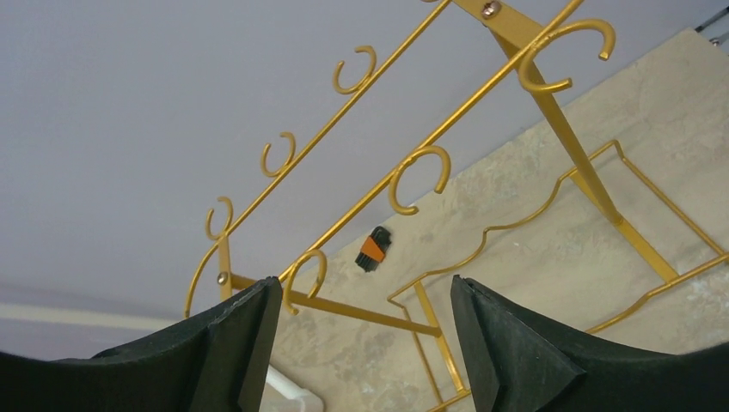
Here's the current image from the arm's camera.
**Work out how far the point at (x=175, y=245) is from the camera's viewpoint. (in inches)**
23.1 inches from the camera.

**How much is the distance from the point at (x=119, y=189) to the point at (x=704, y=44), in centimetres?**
They're about 71.1 centimetres apart.

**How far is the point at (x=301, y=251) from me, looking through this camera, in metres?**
I'd say 0.664 metres.

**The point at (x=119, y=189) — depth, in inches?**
I'd say 18.6 inches.

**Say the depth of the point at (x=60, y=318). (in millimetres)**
635 millimetres from the camera.

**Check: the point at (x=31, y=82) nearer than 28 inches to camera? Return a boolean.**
true

